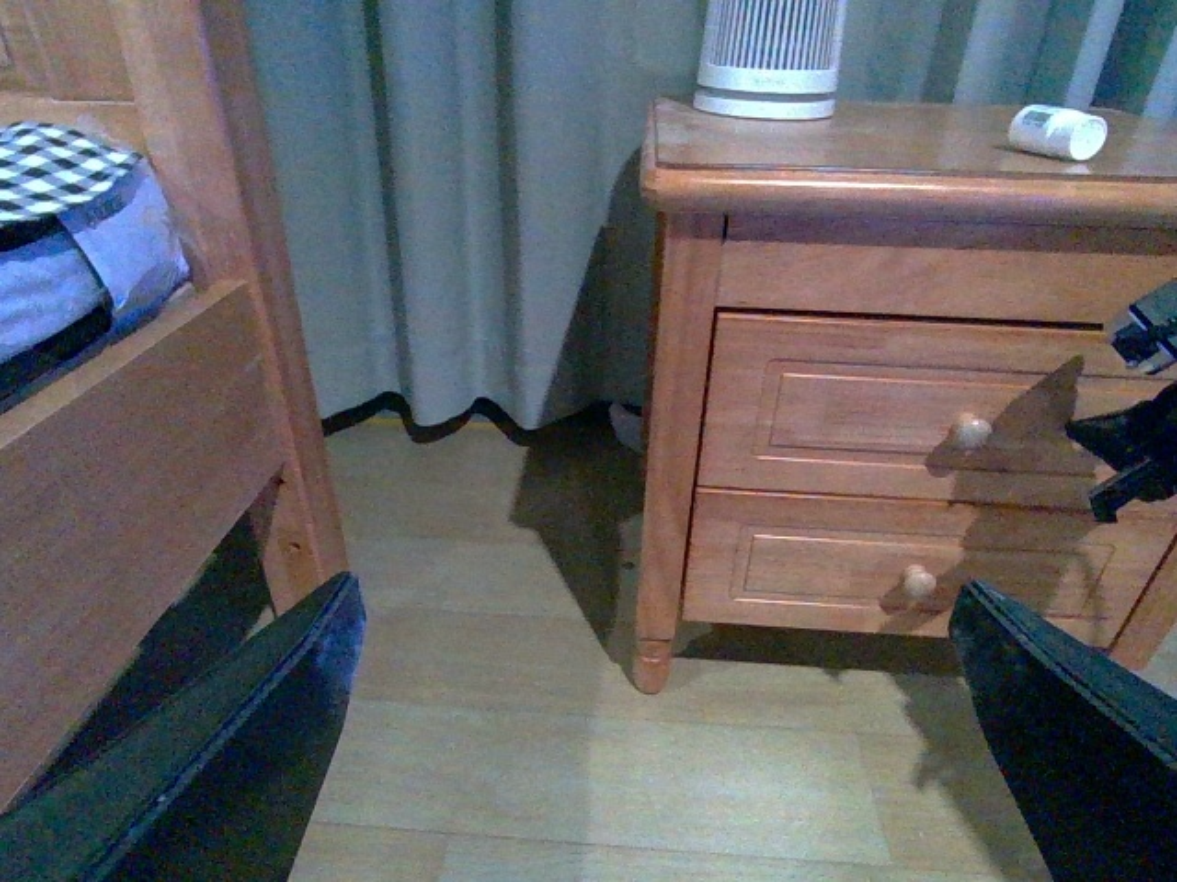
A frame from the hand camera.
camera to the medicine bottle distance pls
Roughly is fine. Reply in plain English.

The distance between the camera and the medicine bottle comes out to 46 cm.

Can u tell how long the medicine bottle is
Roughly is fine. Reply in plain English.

The span of the medicine bottle along its longest direction is 6 cm.

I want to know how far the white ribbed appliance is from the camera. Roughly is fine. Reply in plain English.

The white ribbed appliance appears at a camera distance of 61 cm.

